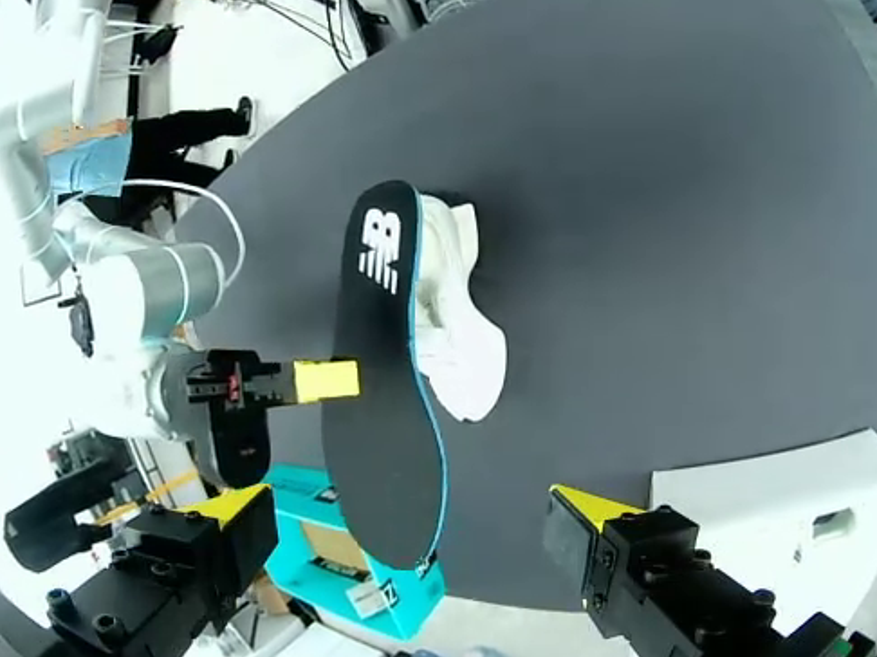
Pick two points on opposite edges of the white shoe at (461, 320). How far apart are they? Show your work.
Actual size ≈ 26.9 cm
Edge pixels: (461, 206), (461, 419)
Size in pixels = 419 - 206 = 213 px
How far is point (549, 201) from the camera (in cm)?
40.5
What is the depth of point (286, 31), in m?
1.390
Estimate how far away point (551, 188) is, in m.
0.399
